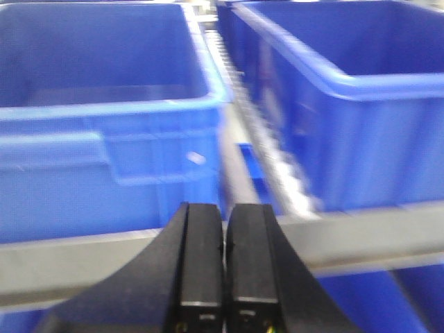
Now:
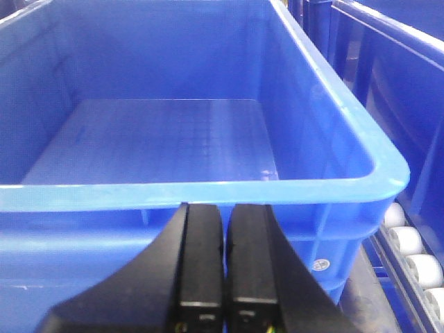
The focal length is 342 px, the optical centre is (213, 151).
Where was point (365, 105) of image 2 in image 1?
[266, 84]
